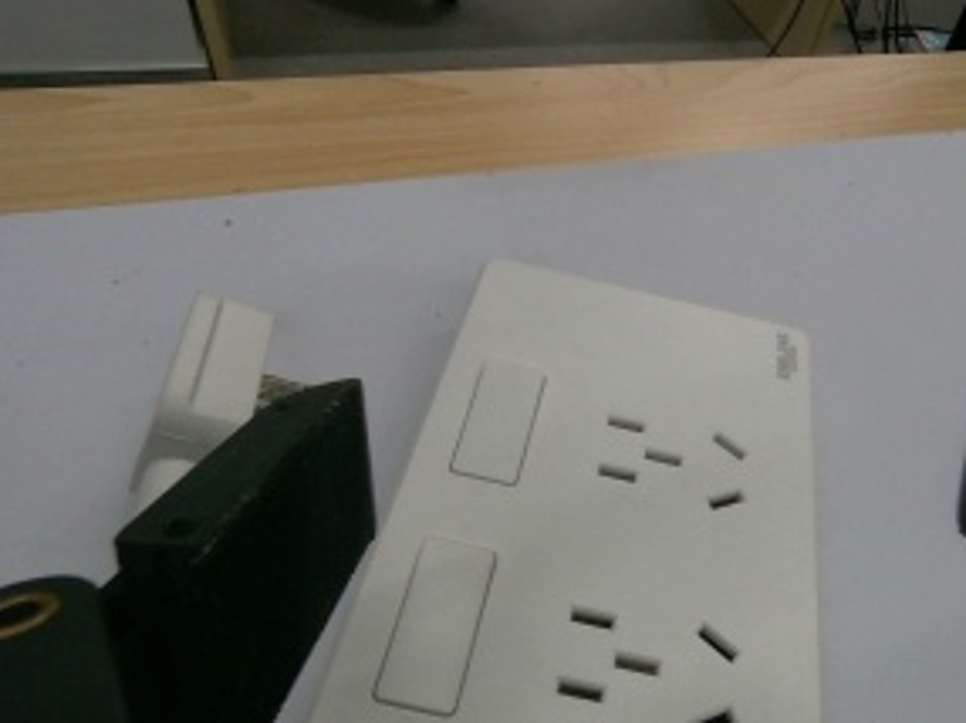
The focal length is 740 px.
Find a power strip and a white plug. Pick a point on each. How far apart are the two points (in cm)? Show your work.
Power strip: pixel (619, 538), depth ~ 14.3 cm
White plug: pixel (214, 373), depth ~ 14.1 cm
Difference across the image ~ 8.5 cm
Depth difference = 14.3 - 14.1 = 0.2 cm
Distance = sqrt(difference across the image**2 + depth difference**2) = sqrt(8.5**2 + 0.2**2) = 8.5 cm
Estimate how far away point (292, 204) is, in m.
0.220
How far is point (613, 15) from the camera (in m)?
1.589
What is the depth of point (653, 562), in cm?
14.1
